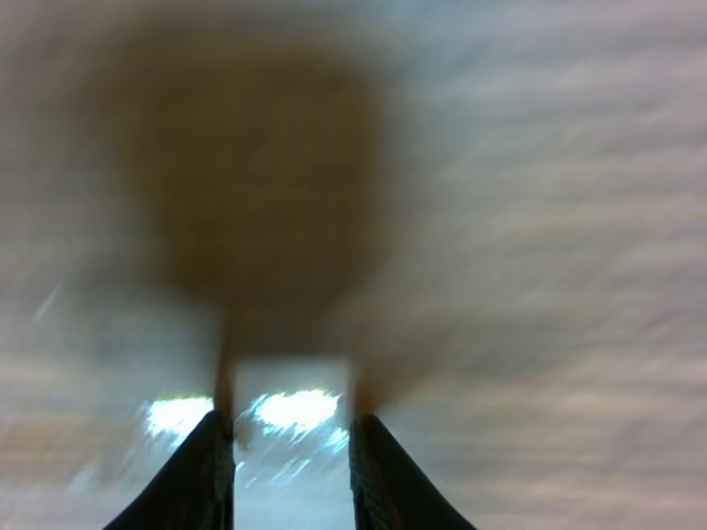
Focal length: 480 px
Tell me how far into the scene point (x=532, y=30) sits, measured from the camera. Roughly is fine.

roughly 8cm

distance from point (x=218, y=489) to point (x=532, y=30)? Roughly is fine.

roughly 9cm

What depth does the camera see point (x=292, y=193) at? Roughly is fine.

roughly 8cm

